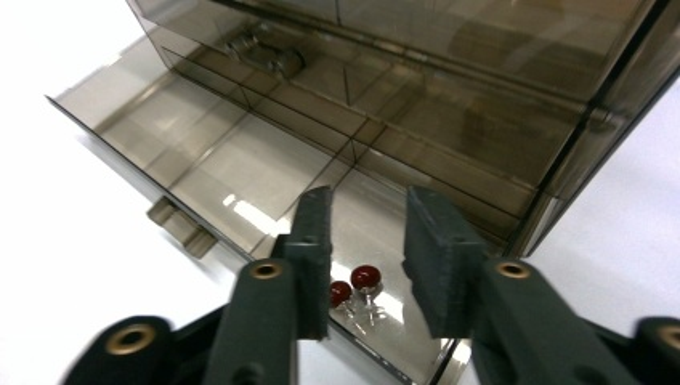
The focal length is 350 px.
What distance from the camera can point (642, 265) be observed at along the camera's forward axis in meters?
0.13

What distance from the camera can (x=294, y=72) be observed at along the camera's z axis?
13.4 cm

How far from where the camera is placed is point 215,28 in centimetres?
15.5

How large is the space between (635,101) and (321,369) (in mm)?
116

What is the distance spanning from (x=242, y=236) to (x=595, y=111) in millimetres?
131

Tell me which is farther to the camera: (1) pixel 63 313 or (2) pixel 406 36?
(1) pixel 63 313

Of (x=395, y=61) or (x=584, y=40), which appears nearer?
(x=584, y=40)

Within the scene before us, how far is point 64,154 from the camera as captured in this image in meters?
0.20

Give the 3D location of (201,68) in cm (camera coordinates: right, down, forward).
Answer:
(-7.8, -7.0, 19.7)

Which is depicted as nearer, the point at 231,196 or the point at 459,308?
the point at 459,308

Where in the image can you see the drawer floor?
[199, 169]

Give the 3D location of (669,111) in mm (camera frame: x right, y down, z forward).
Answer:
(156, -38, 164)

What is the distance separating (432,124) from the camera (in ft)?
0.37

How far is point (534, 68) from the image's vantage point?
80 mm

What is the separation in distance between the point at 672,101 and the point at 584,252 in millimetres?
101

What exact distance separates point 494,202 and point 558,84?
0.173ft

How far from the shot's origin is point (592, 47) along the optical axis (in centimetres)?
7.0

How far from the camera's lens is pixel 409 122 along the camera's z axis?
4.74 inches
